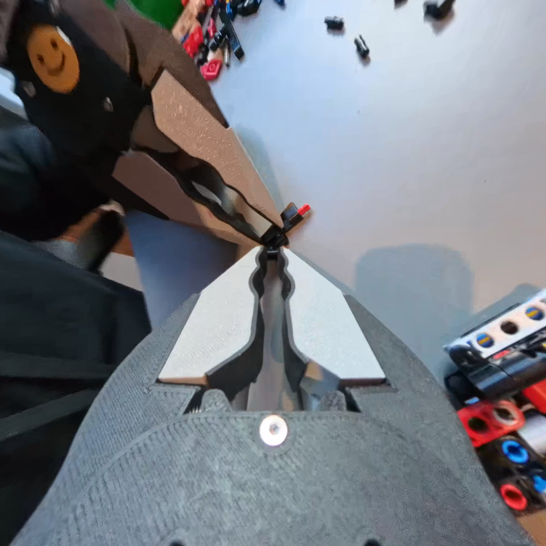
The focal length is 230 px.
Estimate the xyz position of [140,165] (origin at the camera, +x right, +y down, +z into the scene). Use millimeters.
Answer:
(-78, -63, 135)

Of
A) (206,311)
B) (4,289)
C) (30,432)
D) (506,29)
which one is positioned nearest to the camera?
(206,311)

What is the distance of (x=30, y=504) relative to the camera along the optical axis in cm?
14.6

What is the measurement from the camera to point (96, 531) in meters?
0.04

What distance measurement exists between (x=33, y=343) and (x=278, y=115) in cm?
26.8

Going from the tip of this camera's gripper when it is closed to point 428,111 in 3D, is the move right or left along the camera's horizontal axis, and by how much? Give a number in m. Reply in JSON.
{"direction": "right", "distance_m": 0.083}

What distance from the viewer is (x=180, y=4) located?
1.043 ft

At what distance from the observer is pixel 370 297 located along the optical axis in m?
0.12

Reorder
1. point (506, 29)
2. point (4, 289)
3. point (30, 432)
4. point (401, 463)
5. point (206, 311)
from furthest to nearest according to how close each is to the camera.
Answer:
point (4, 289) → point (30, 432) → point (506, 29) → point (206, 311) → point (401, 463)

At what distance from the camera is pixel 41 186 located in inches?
11.21

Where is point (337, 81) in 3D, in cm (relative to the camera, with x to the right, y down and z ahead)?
(4.5, -13.3, 15.8)

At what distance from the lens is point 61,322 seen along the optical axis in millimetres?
205

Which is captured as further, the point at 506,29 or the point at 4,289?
the point at 4,289

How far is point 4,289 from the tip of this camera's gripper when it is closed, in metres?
0.22

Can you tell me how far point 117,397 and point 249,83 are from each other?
25.8 cm

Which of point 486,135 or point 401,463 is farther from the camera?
point 486,135

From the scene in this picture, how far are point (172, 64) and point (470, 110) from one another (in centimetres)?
15.0

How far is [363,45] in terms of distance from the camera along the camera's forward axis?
146 mm

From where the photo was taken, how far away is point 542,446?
0.202 ft

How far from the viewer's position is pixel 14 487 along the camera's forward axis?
14.3 centimetres

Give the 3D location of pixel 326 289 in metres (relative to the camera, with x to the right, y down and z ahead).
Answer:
(0.023, 0.007, 0.099)

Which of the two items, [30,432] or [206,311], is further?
[30,432]

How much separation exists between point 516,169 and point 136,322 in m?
0.31

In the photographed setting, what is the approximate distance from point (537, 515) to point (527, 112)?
154 millimetres

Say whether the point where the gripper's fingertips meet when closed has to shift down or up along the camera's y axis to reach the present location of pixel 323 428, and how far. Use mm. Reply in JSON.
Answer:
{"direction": "down", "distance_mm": 48}

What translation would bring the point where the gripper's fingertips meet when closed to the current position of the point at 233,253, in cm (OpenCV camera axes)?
(-3.0, -0.1, 2.8)

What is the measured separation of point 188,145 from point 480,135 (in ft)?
0.48
